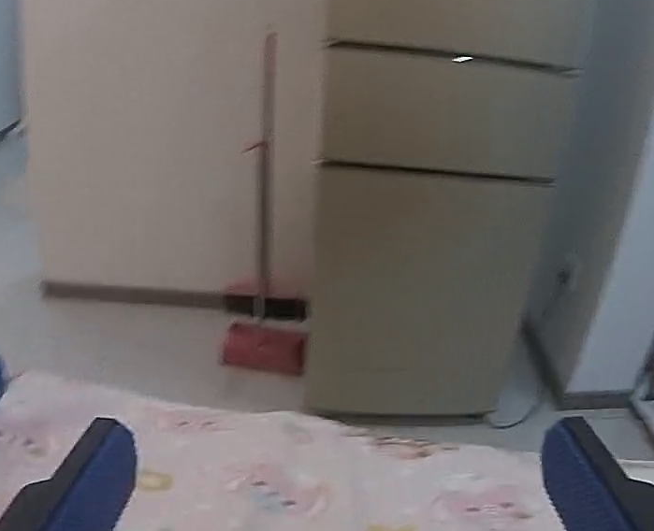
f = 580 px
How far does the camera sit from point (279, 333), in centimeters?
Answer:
166.8cm
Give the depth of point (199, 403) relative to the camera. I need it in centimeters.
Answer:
148.1cm
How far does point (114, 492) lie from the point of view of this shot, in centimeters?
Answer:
9.7cm
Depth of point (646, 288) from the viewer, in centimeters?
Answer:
137.9cm
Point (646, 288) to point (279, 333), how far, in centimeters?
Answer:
104.8cm
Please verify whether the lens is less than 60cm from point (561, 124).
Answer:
Nope
